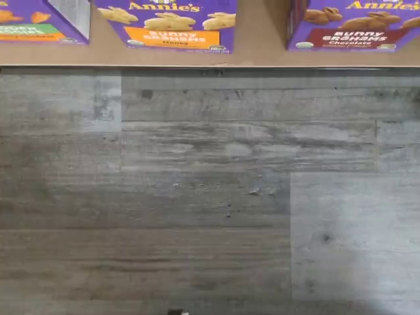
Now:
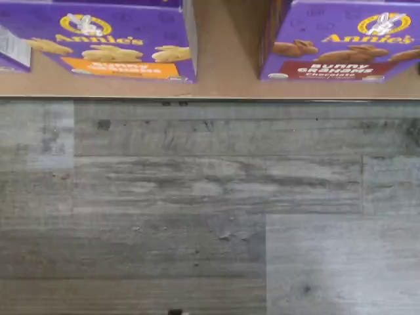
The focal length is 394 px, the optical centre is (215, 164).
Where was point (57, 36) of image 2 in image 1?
[131, 4]
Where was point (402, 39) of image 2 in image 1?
[412, 5]
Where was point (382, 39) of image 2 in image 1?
[396, 6]
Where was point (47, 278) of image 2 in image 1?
[99, 227]
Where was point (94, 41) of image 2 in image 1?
[159, 9]
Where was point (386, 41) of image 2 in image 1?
[399, 7]
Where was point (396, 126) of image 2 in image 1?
[406, 94]
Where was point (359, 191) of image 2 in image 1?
[373, 152]
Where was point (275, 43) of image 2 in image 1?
[307, 10]
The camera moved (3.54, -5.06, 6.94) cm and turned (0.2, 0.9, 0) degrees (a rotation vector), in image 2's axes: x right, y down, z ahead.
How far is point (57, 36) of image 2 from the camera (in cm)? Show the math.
Same point in image 1: (131, 4)
Lens distortion: small
With the camera's turn undone = (131, 4) rotated by (-0.2, -0.9, 0) degrees = (125, 5)
Disparity in x = 125 - 57 = 68 px
Pixels from centre = 125 - 215 = -90 px
Depth = (focal length * move right - pixels from centre * move ahead) / disparity = (394 * 3.54 - (-90) * 6.94) / 68 = (1394.76 - (-624.6)) / 68 = 2019.36 / 68 = 29.7 cm
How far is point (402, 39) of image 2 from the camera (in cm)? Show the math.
Same point in image 1: (412, 5)
Lens distortion: small
With the camera's turn undone = (412, 5) rotated by (-0.2, -0.9, 0) degrees = (404, 8)
Disparity in y = 8 - 39 = -31 px
Pixels from centre = 8 - 164 = -156 px
Depth = (focal length * move down - pixels from centre * move ahead) / disparity = (394 * (-5.06) - (-156) * 6.94) / (-31) = (-1993.64 - (-1082.64)) / (-31) = -911 / (-31) = 29.4 cm
